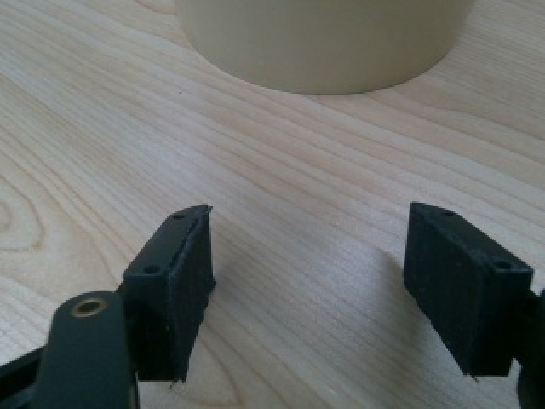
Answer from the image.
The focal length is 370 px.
Q1. I want to know how far the spot at (533, 222) is from the camera.
A1. 115 mm

Q2. I want to know how far the spot at (339, 287) is from the camera.
A2. 105 mm

Q3. I want to know how far the spot at (453, 55) is from the camera.
A3. 156 mm

Q4. I want to know how far the spot at (201, 358) is from the camera.
A4. 95 mm

Q5. I want to know how far the spot at (394, 270) is from the camera.
A5. 107 mm

Q6. I want to know how far the spot at (205, 125) is from the camera.
A6. 137 mm

Q7. Would you say the spot at (252, 288) lies more than 200 mm from where the camera is?
A7. nope

